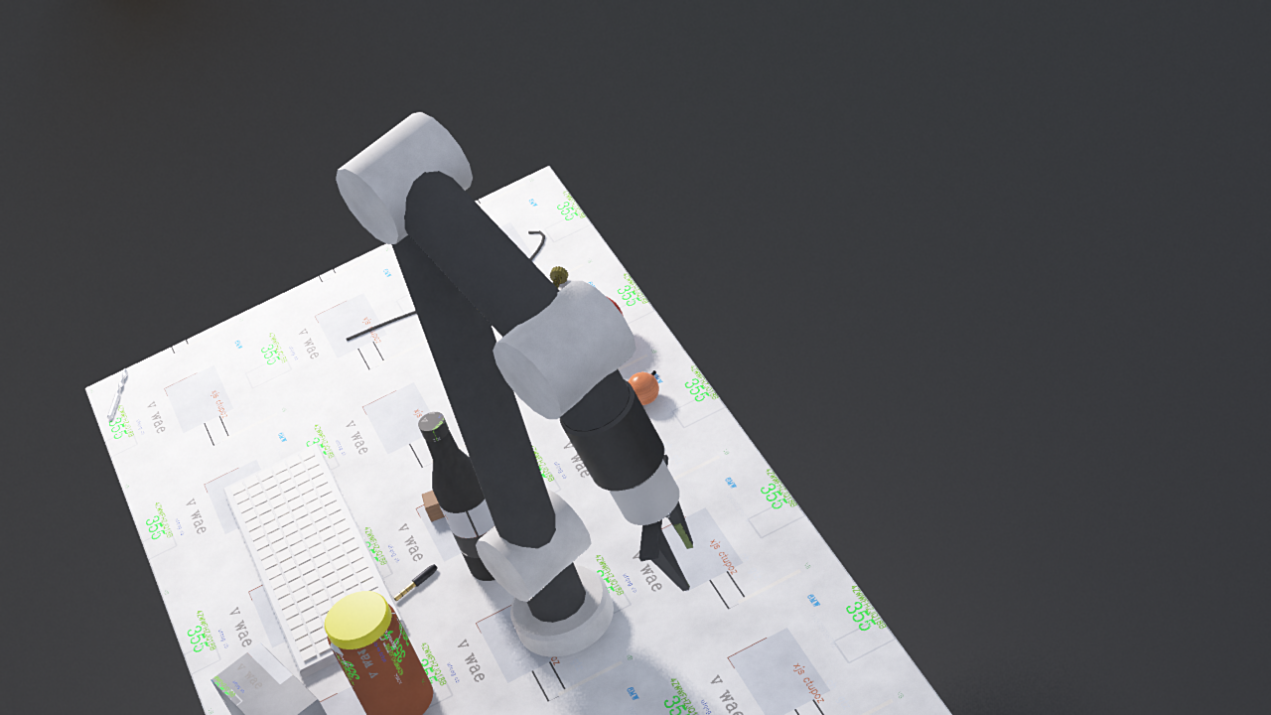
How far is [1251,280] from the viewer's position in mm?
4040

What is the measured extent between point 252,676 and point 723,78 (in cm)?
255.1

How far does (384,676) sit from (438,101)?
273.9 centimetres

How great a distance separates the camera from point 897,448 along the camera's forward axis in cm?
397.0

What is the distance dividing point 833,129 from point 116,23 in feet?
6.559

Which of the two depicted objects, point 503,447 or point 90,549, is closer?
point 503,447

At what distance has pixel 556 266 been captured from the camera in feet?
10.068

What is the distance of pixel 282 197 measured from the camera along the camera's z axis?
500.0cm

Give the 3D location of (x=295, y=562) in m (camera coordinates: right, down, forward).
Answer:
(-0.403, 0.243, 2.802)

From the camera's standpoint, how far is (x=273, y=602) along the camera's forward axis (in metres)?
2.762

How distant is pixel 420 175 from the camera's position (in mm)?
2132

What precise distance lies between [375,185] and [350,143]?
9.862ft

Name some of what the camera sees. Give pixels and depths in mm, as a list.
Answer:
- plug (417, 581): 2732 mm

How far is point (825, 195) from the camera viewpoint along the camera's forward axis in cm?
451.9

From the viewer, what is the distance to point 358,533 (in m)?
2.810

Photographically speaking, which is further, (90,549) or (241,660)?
(90,549)

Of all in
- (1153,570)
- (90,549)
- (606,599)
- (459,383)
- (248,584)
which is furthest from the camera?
(90,549)

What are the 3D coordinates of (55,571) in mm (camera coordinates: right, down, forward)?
(-1058, 390, 4311)
